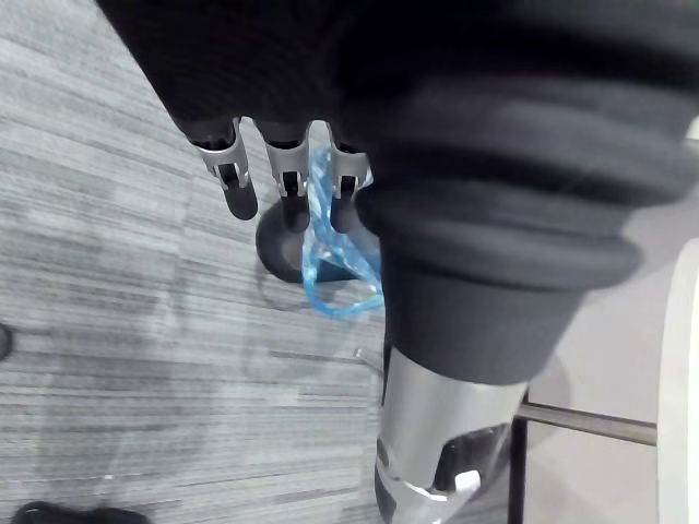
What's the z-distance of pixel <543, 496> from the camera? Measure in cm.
101.0
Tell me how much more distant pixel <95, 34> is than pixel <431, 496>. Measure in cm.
40.3
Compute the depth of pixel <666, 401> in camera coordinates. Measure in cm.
31.7
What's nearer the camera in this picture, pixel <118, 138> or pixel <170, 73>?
pixel <170, 73>
